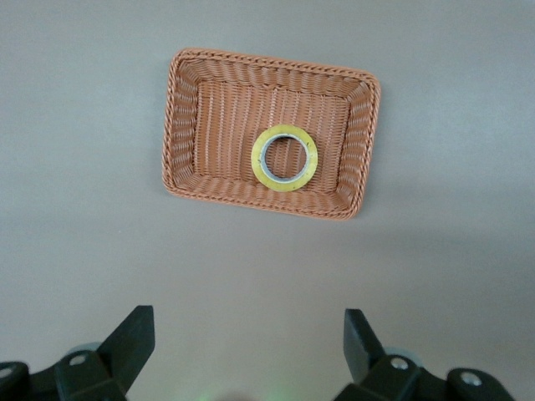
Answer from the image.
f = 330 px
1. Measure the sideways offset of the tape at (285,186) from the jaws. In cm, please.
right by 3.7 cm
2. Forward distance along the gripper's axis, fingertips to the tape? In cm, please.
approximately 42.6 cm
